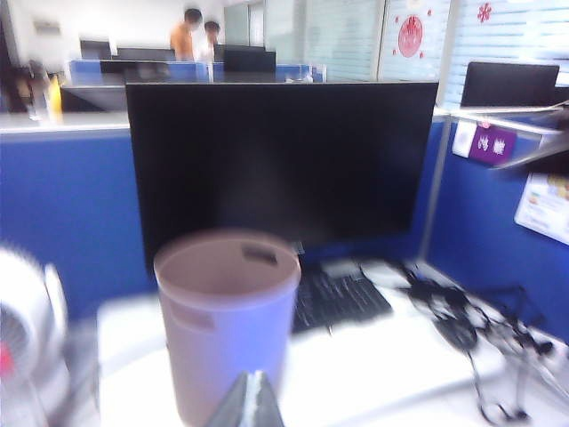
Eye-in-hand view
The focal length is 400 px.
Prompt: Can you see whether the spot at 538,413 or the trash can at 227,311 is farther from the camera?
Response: Farther: the spot at 538,413

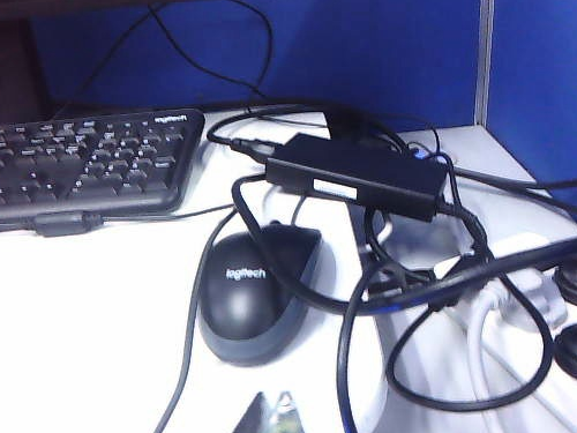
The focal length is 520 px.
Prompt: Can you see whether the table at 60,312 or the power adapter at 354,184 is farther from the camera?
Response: Farther: the power adapter

